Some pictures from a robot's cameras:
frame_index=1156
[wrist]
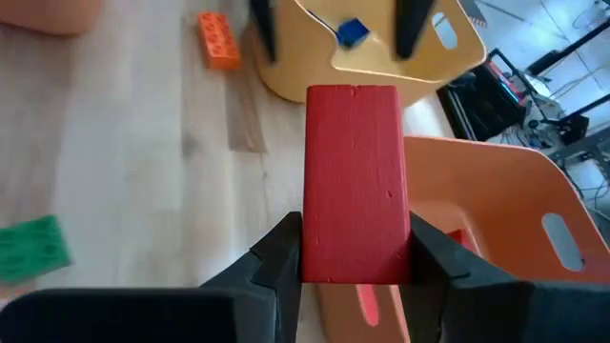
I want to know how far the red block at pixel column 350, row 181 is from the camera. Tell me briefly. Approximately 89 mm.
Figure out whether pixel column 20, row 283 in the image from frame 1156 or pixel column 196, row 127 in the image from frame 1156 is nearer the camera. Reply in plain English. Pixel column 20, row 283 in the image from frame 1156, by the look of it.
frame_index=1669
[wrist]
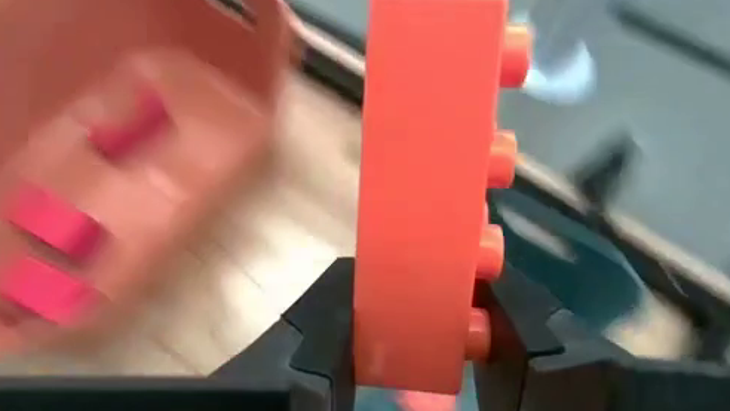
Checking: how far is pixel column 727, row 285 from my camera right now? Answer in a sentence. The depth is 370 mm.
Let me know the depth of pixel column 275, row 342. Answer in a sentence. I'd estimate 67 mm.
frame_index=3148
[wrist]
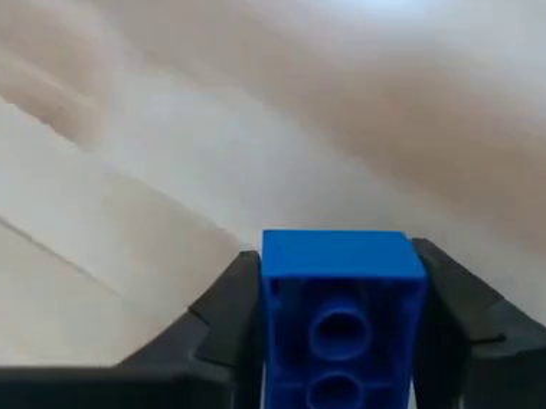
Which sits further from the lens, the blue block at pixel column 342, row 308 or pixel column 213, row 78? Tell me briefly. Pixel column 213, row 78, by depth.
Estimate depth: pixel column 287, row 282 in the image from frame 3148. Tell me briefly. About 84 mm.
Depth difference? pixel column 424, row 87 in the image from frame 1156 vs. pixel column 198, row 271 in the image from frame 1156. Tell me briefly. About 140 mm.
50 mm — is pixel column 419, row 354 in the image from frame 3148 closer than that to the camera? No.
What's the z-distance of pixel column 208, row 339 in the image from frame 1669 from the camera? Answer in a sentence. It's roughly 331 mm from the lens.
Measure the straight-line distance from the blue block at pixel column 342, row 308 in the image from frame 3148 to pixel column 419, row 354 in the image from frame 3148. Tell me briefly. Just about 15 mm.
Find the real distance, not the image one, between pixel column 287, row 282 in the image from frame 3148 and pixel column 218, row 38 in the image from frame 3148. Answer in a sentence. The distance is about 87 mm.
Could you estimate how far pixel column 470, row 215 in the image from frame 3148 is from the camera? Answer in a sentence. The depth is 135 mm.
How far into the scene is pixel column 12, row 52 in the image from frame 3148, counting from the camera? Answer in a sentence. I'd estimate 157 mm.
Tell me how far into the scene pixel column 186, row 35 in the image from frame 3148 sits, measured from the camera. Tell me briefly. Depth: 142 mm.
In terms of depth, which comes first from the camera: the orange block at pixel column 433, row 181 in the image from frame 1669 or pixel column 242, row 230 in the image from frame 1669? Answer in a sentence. It looks like the orange block at pixel column 433, row 181 in the image from frame 1669 is nearer.
